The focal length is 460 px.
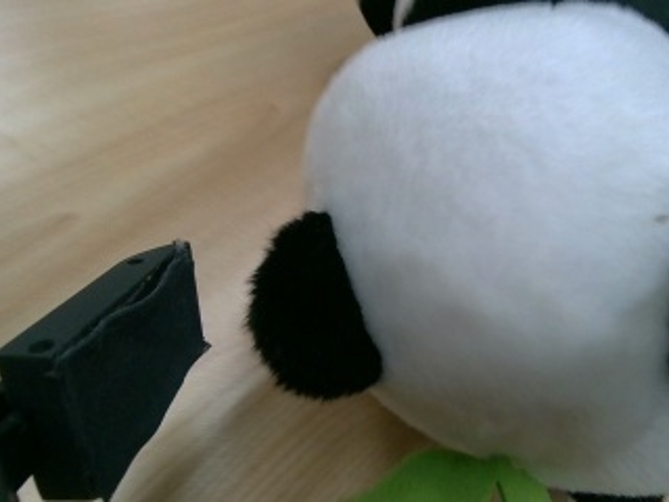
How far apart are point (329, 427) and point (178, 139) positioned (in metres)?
0.12

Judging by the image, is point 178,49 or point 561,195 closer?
point 561,195

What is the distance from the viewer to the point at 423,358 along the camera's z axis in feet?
0.29

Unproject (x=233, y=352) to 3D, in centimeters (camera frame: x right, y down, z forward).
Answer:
(-3.1, 3.1, 14.2)

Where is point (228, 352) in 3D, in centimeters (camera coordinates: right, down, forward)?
(-3.2, 3.1, 14.2)

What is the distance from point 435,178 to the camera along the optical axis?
8.5 centimetres

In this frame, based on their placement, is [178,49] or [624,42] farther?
[178,49]

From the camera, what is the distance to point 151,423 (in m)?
0.08

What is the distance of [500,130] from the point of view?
0.267ft

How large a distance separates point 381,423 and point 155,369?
0.269 feet

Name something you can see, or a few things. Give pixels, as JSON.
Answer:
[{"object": "small green leaf", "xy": [446, 477]}]

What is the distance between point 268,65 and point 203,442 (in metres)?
0.17

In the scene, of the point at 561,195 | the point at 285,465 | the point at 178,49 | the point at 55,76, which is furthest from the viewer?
the point at 178,49

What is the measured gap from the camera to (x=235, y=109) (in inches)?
7.96

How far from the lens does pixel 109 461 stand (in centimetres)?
7.0

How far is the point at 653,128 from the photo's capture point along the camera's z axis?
0.254 feet

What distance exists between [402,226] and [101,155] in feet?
0.43

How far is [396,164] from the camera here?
89 millimetres
